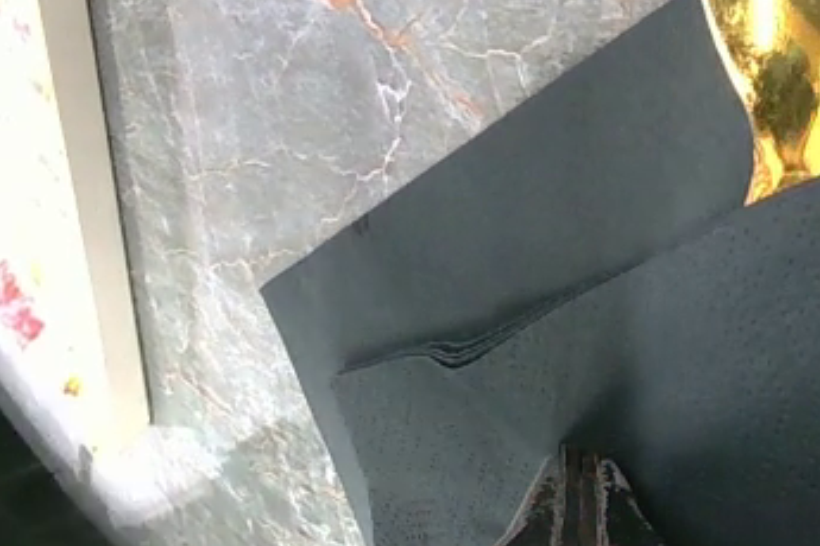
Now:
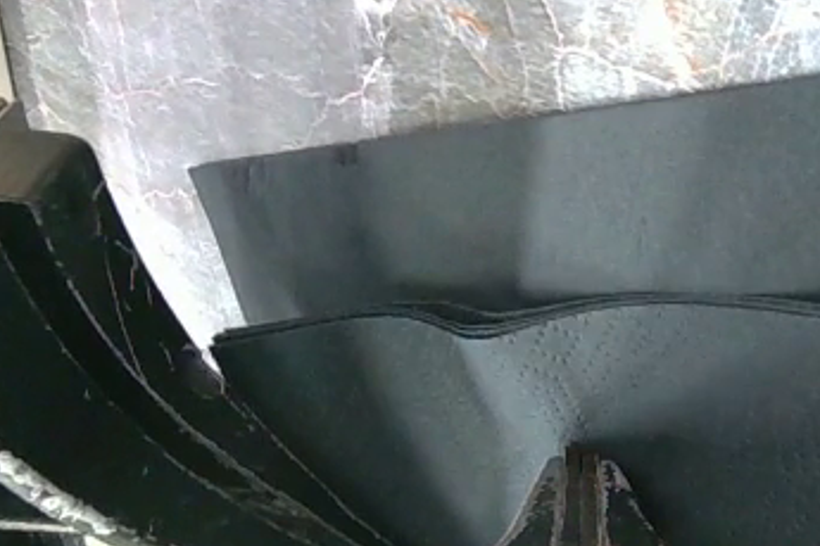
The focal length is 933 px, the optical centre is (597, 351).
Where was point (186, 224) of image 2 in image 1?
[245, 291]
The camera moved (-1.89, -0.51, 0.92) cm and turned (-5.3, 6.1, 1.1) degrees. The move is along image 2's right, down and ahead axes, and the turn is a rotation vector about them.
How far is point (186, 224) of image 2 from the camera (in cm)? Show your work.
Same point in image 1: (245, 291)
Lens distortion: small
With the camera's turn undone = (245, 291) rotated by (5.3, -6.1, -1.1) degrees = (120, 207)
Shift in x = 120 - 186 = -66 px
Pixels from centre = 120 - 597 = -477 px
Depth = (focal length * move right - pixels from centre * move ahead) / shift = (933 * (-1.89) - (-477) * 0.92) / (-66) = (-1763.37 - (-438.84)) / (-66) = -1324.53 / (-66) = 20.1 cm
